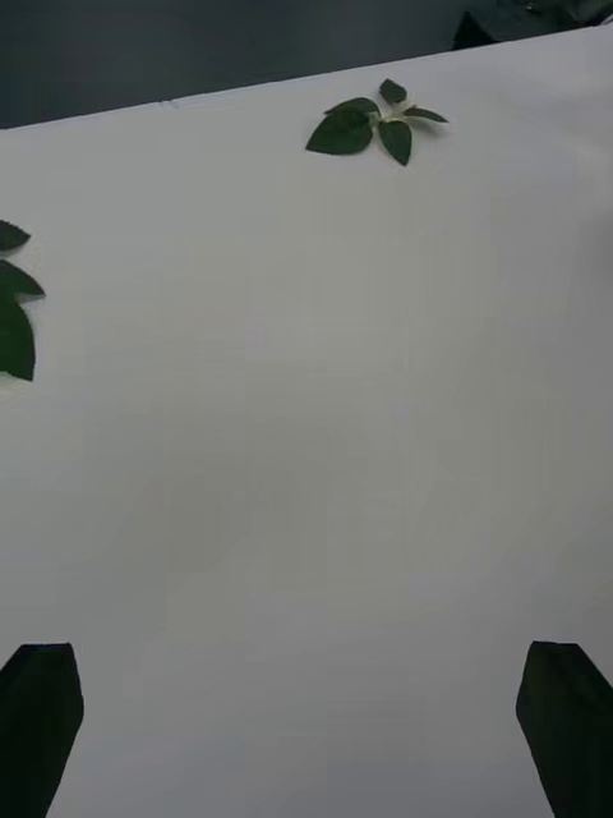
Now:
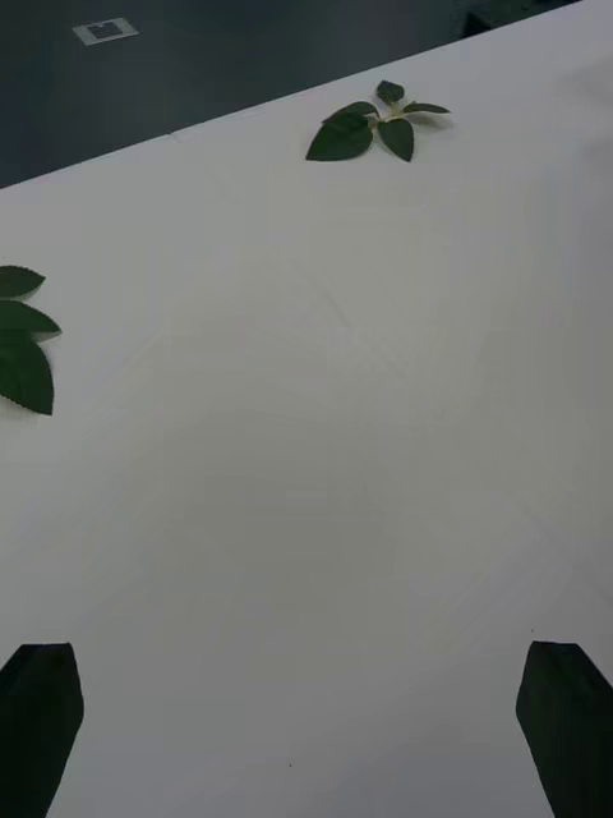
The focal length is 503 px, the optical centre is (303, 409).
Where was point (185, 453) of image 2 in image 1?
[169, 432]
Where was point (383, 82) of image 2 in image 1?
[387, 81]
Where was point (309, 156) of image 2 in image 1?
[309, 147]
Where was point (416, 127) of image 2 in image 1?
[415, 131]
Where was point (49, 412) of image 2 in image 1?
[29, 378]
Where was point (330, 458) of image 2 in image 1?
[309, 450]
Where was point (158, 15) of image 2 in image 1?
out of view
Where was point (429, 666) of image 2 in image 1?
[388, 653]
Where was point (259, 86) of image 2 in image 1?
[248, 55]
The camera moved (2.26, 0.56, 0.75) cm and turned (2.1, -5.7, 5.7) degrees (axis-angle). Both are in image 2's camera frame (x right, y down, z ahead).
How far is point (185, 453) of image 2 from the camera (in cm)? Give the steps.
In image 1: (169, 432)
Lens distortion: small
Corrected for the turn = (169, 432) rotated by (-2.1, 5.7, -5.7) degrees = (225, 460)
Disparity in x = 225 - 185 = 40 px
Pixels from centre = 225 - 303 = -78 px
Depth = (focal length · move right - pixels from centre · move ahead) / disparity = (503 · 2.26 - (-78) · 0.75) / 40 = (1136.78 - (-58.5)) / 40 = 1195.28 / 40 = 29.9 cm
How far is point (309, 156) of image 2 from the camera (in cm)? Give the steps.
In image 1: (309, 147)
Lens distortion: small
Corrected for the turn = (309, 147) rotated by (-2.1, 5.7, -5.7) degrees = (334, 167)
Disparity in x = 334 - 309 = 25 px
Pixels from centre = 334 - 303 = 31 px
Depth = (focal length · move right - pixels from centre · move ahead) / disparity = (503 · 2.26 - 31 · 0.75) / 25 = (1136.78 - 23.25) / 25 = 1113.53 / 25 = 44.5 cm
